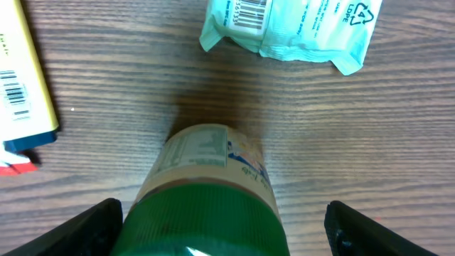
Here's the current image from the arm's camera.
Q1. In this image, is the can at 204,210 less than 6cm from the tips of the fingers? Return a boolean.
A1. True

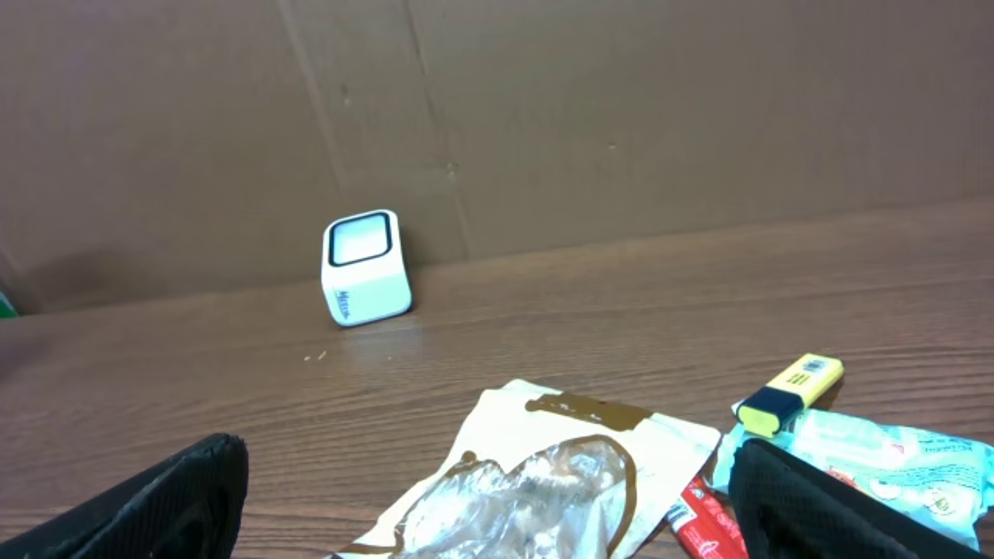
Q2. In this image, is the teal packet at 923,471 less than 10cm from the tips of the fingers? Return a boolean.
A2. False

